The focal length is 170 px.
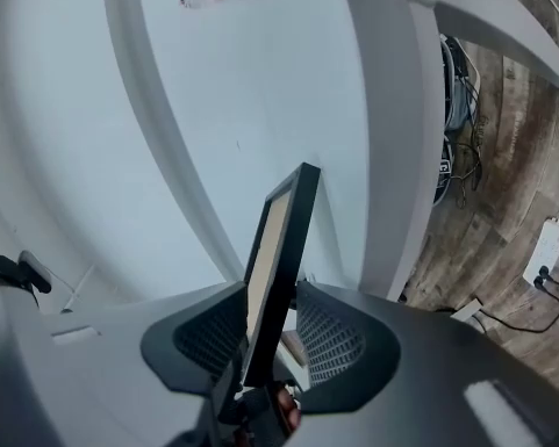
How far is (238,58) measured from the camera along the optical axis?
26.10 inches

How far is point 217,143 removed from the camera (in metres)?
0.964

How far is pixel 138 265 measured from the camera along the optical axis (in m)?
1.536

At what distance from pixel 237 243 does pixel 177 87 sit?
1.271m

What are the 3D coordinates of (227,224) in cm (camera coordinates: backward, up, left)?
(-139.9, -1.5, 42.7)

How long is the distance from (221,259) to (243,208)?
566mm

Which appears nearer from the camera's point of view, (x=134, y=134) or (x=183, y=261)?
(x=134, y=134)

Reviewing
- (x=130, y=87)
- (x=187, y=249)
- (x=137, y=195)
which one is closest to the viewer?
(x=130, y=87)

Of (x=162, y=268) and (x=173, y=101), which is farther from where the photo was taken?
(x=162, y=268)

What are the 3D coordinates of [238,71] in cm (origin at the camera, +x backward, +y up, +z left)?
(-70.8, 80.7, 21.4)

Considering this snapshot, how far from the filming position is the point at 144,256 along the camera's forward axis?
144.5cm

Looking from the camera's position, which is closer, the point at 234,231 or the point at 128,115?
the point at 128,115

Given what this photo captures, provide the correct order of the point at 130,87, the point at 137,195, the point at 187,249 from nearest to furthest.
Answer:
the point at 130,87 < the point at 137,195 < the point at 187,249

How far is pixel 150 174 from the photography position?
930 mm

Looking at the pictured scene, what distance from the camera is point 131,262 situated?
1511mm

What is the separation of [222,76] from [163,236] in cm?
126.3

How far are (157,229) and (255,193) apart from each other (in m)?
0.848

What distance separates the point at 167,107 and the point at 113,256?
1680 millimetres

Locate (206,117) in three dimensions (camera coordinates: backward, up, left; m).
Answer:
(-0.854, 0.610, 0.430)

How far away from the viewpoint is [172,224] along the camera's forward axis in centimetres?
121.4

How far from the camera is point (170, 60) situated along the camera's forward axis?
0.610m

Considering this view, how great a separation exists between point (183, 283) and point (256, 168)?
154.1 cm

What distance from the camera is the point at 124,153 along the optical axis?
0.817m
